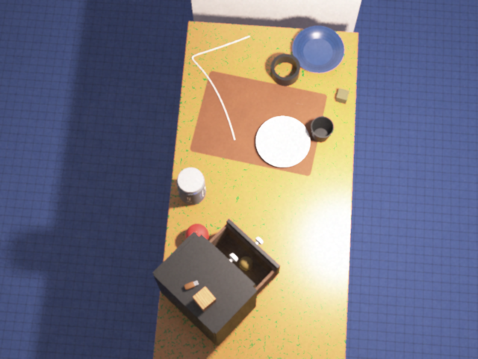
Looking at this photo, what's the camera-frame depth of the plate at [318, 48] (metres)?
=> about 3.08 m
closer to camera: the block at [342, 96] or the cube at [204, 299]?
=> the cube
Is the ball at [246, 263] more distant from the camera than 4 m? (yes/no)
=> no
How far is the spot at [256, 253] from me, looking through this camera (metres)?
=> about 2.76 m
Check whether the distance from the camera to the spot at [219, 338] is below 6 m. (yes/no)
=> yes
